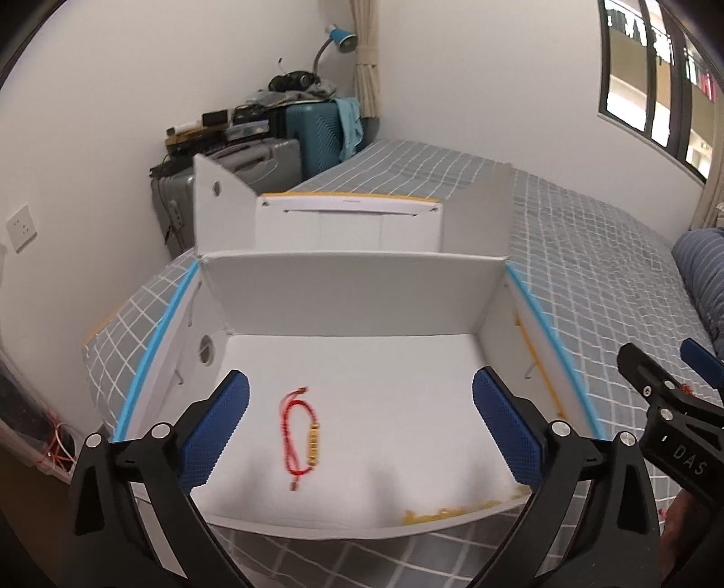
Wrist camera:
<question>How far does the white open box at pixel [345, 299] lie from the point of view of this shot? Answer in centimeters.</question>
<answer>about 30.0 centimeters</answer>
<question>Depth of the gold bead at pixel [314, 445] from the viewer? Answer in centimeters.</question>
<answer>about 23.5 centimeters</answer>
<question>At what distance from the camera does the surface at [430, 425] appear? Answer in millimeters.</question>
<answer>about 257 millimeters</answer>
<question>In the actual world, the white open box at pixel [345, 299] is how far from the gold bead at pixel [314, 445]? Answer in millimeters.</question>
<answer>about 155 millimeters</answer>
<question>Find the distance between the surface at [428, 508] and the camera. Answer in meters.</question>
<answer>about 0.192 meters</answer>
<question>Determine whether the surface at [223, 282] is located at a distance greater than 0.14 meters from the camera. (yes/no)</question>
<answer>yes</answer>
